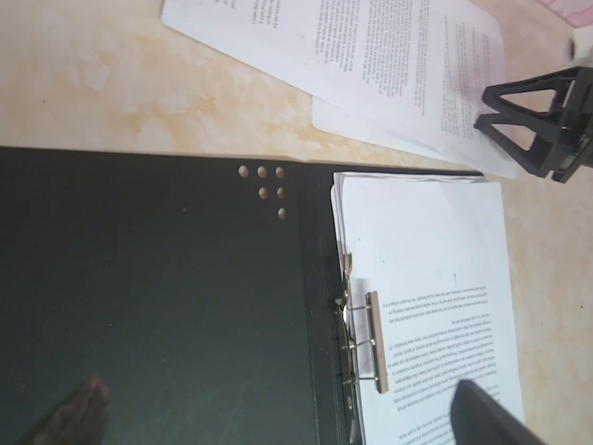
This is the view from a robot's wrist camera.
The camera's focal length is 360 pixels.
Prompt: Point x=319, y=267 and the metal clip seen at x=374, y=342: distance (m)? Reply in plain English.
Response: From point x=319, y=267 to the metal clip seen at x=374, y=342 it is 0.067 m.

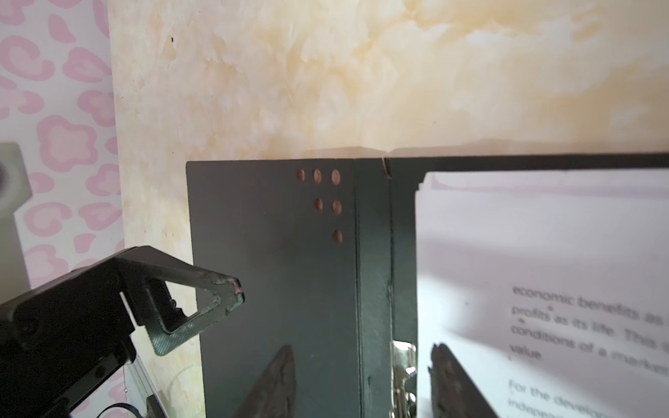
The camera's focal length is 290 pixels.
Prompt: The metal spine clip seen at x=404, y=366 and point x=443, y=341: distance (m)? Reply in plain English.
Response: From the metal spine clip seen at x=404, y=366 to point x=443, y=341 it is 0.027 m.

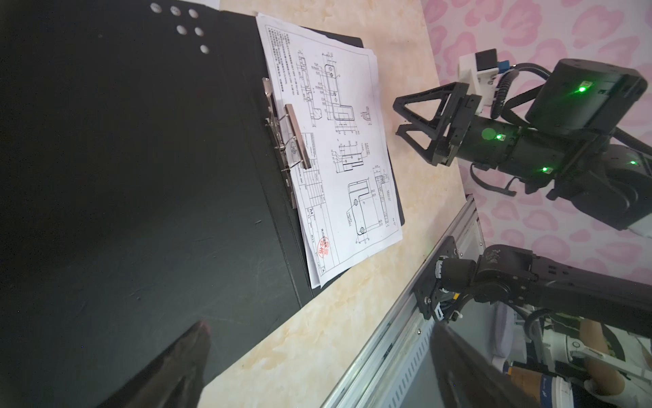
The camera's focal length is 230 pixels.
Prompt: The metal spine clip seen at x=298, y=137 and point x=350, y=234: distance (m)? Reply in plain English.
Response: From the metal spine clip seen at x=298, y=137 to point x=350, y=234 it is 0.146 m.

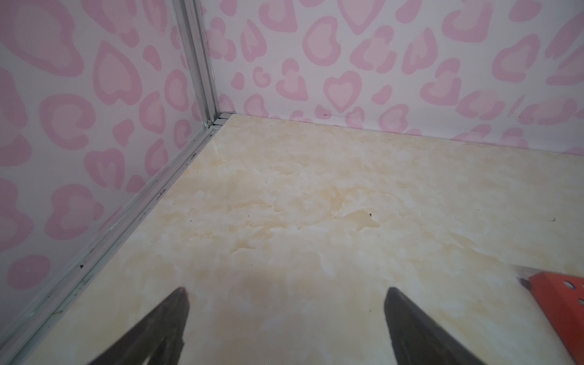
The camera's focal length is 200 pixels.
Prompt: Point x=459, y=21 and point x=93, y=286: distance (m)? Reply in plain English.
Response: From point x=459, y=21 to point x=93, y=286 it is 0.570 m.

